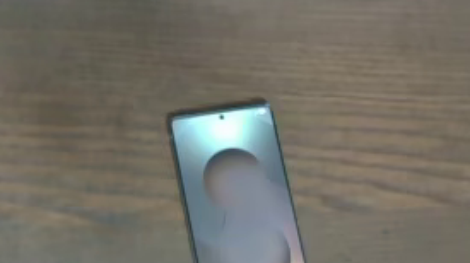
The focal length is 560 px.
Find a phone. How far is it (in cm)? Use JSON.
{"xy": [228, 154], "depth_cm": 39.0}
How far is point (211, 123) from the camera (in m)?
0.39
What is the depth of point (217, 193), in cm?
38.5
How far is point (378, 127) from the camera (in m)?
0.43
